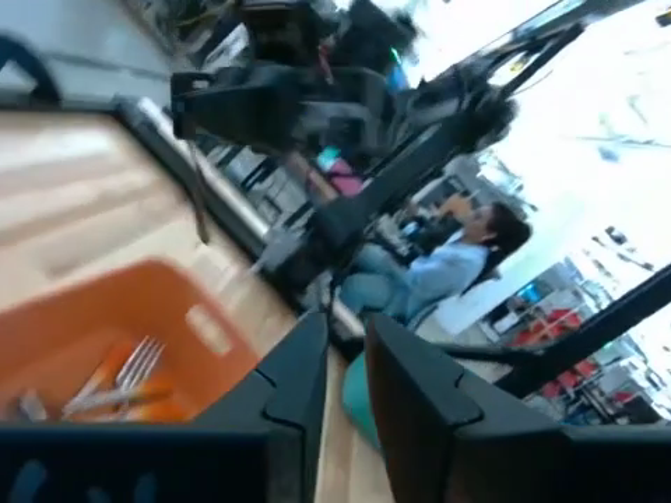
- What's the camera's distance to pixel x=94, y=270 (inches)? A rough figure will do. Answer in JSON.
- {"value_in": 16}
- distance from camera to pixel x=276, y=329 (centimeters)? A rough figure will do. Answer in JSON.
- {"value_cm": 60}
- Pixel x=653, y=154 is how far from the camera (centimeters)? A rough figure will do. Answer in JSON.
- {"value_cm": 415}
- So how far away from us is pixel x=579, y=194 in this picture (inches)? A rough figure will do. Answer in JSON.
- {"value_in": 174}
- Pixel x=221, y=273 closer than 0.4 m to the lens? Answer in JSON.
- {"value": false}
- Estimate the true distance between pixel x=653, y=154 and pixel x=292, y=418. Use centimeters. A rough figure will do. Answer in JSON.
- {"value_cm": 505}
